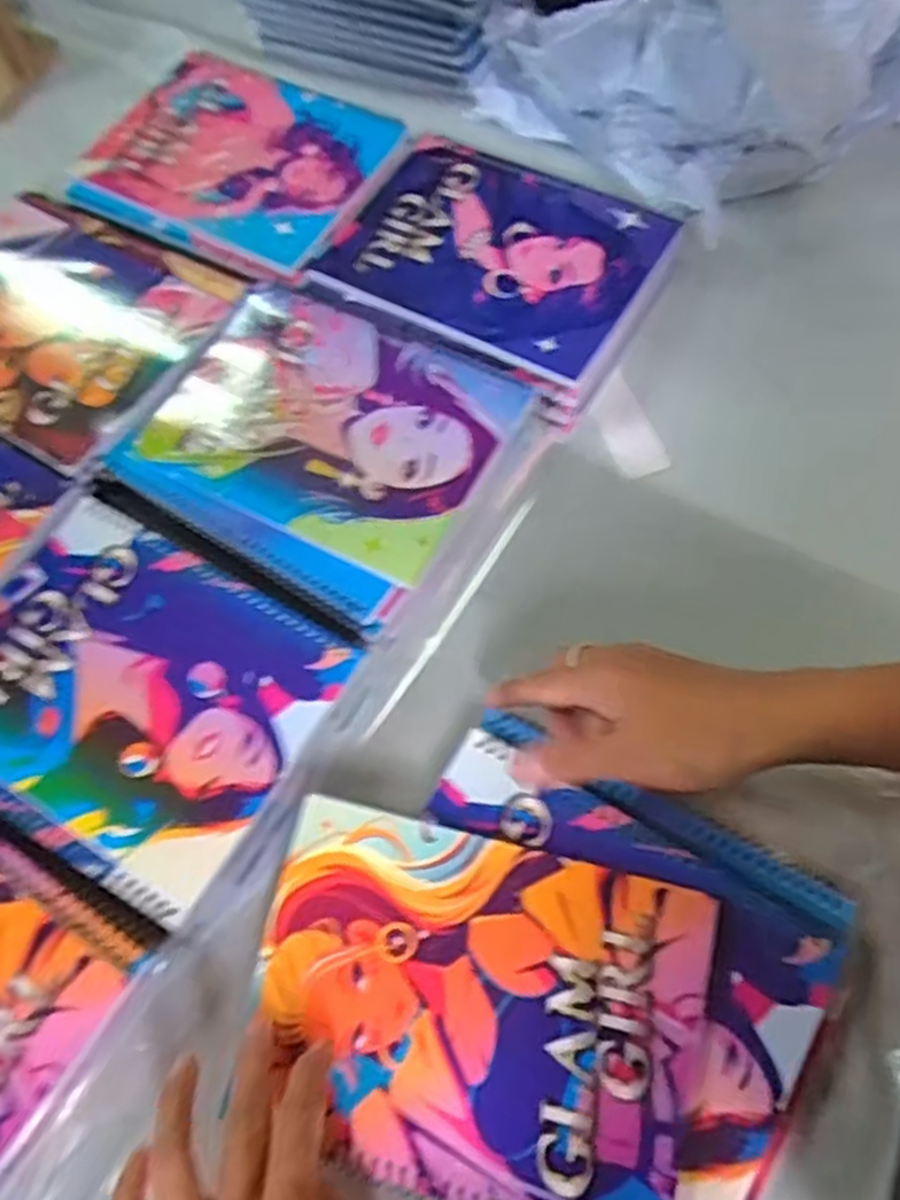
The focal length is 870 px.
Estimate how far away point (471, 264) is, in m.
0.552
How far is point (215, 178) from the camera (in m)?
0.605
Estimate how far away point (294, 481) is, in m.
0.503
